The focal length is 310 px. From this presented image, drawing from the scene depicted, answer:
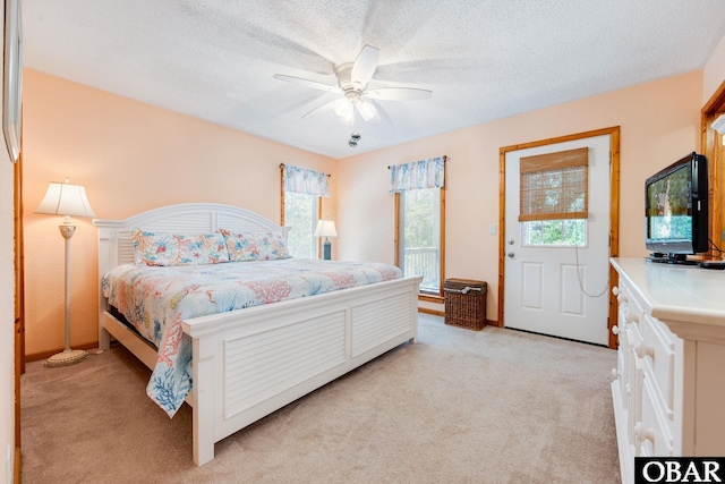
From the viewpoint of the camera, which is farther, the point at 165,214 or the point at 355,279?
the point at 165,214

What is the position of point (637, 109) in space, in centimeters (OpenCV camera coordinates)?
(251, -121, 284)

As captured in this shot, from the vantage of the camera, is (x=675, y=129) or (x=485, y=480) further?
(x=675, y=129)

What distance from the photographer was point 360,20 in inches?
77.9

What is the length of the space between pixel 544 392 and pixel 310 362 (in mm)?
1602

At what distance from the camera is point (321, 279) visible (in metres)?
2.21

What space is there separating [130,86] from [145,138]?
0.53 m

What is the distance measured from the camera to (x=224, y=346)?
1567 mm

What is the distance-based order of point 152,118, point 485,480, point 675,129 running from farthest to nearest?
point 152,118 > point 675,129 > point 485,480

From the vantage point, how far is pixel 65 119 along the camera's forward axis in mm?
2781

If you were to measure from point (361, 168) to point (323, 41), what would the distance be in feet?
9.58

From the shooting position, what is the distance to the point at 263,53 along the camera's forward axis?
235 cm

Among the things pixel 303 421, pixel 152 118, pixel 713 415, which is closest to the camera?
pixel 713 415

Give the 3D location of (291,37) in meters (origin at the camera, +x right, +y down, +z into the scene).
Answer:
(-0.49, -1.42, 2.16)

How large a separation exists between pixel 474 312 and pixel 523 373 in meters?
1.15

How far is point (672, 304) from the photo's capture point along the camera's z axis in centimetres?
64

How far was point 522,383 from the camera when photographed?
88.7 inches

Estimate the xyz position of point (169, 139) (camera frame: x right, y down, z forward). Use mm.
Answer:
(-2132, -1126, 3426)

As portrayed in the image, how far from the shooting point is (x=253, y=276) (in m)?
2.15

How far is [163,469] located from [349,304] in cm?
134

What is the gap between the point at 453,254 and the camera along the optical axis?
13.3ft

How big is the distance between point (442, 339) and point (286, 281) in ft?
6.38

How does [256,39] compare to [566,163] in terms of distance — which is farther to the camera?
[566,163]
